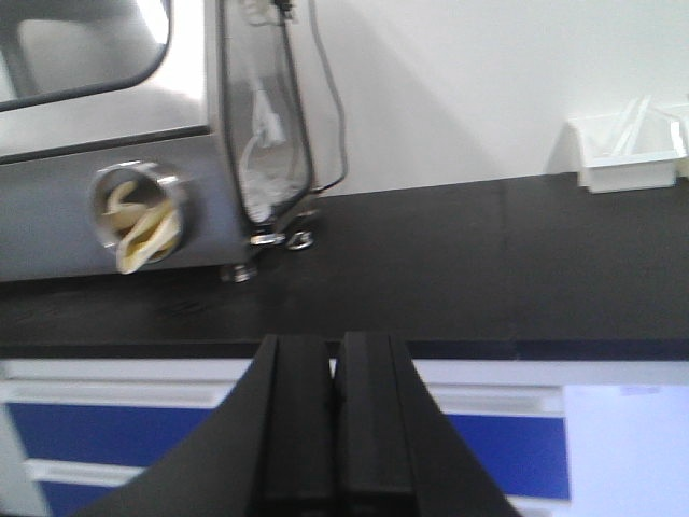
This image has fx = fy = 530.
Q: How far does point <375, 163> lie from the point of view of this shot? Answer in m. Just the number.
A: 1.28
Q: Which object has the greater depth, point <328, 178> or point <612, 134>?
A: point <328, 178>
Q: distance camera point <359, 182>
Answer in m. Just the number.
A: 1.30
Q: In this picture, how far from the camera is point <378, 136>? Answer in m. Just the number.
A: 1.25
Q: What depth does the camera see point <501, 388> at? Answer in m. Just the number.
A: 0.57
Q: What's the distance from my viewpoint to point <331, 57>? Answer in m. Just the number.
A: 1.23
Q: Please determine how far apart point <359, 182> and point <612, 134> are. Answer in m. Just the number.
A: 0.55
